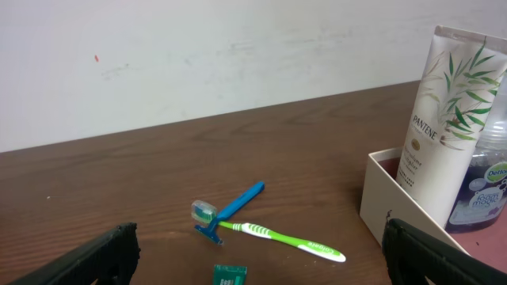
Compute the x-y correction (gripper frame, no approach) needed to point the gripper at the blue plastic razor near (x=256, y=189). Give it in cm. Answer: 0.1 cm to the right, then 14.6 cm down
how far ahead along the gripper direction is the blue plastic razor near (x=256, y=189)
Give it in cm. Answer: Approximately 22.5 cm
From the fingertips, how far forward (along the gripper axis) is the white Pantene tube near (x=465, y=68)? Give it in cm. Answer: Approximately 10.7 cm
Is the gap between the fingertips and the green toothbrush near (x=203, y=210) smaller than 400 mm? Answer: Yes
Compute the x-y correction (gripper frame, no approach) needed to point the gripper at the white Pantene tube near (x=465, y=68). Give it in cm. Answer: 14.3 cm to the right, then 4.2 cm up
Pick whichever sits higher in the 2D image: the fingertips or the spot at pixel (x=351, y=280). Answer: The fingertips
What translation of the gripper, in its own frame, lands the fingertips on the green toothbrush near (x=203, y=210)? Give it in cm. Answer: 6.5 cm to the left, then 14.3 cm down, then 17.9 cm forward
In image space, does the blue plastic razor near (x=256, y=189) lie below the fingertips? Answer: No
